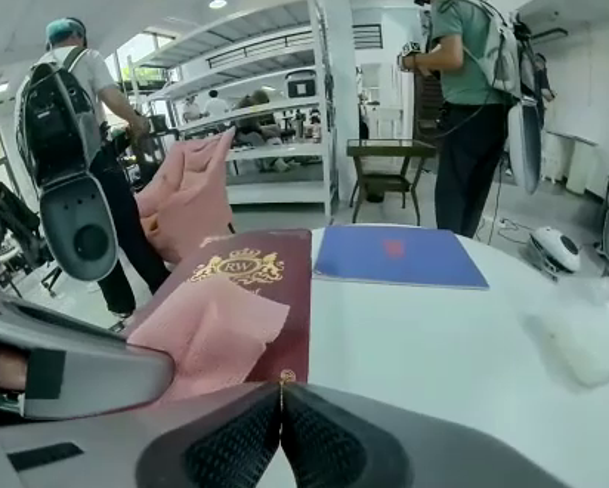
Out of the cloth at [206, 331] and the surface at [167, 160], which is closer in? Answer: the cloth at [206, 331]
what depth is the surface at [339, 352] at Answer: 176 millimetres
Depth of the surface at [419, 366] from the viewer? Answer: 157 millimetres
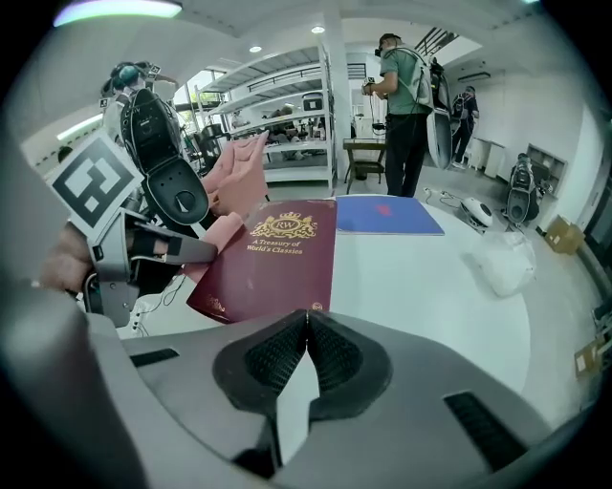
Out of the surface at [440, 238] and the book at [278, 253], which is closer in? Answer: the book at [278, 253]
what depth is the surface at [408, 222] at Answer: 248 millimetres
Depth of the surface at [359, 188] from the viewer? Answer: 1839 millimetres
